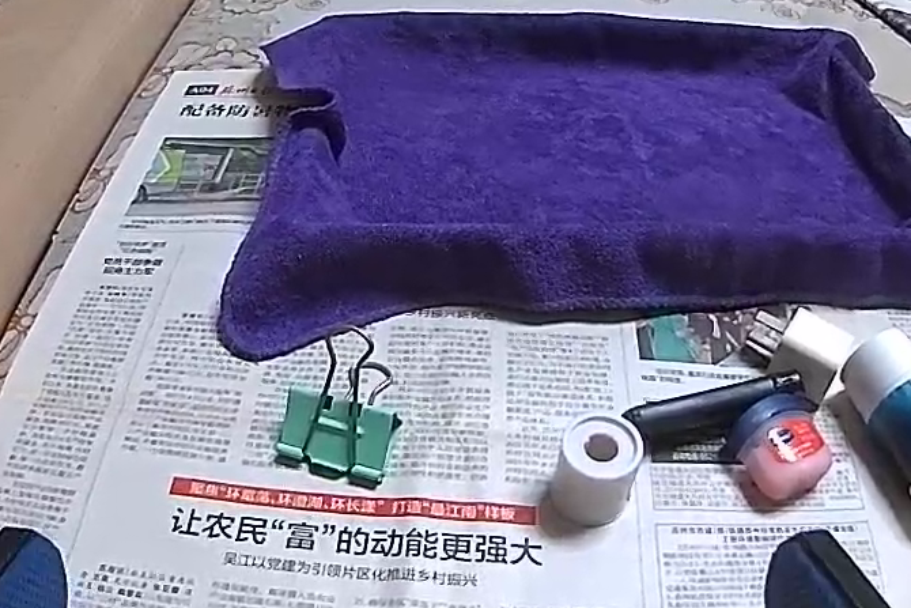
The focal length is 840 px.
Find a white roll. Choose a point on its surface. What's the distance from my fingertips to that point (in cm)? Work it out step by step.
Where the fingertips would meet: at (416, 517), depth: about 13.1 cm
White roll: at (601, 454), depth: about 28.5 cm
Forward = object depth - fingertip depth = 28.5 - 13.1 = 15.4 cm
Right of the fingertips: about 6.5 cm
Down from the fingertips: about 2.0 cm
Straight-line distance = sqrt(forward^2 + right^2 + down^2) = sqrt(15.4^2 + 6.5^2 + 2.0^2) = 16.8 cm
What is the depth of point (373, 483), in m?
0.30
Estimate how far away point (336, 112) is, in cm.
39.9
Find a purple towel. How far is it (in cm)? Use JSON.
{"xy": [540, 166], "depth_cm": 42.9}
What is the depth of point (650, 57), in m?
0.50
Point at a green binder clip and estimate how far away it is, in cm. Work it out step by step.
Position in the image: (344, 442)
Opposite edges: (288, 389), (399, 417)
Apparent size = sqrt((399 - 288)^2 + (417 - 389)^2) = 114 px
True size: about 4.5 cm
Distance = focal length * true size / apparent size = 840 * 4.5 / 114 = 33.2 cm
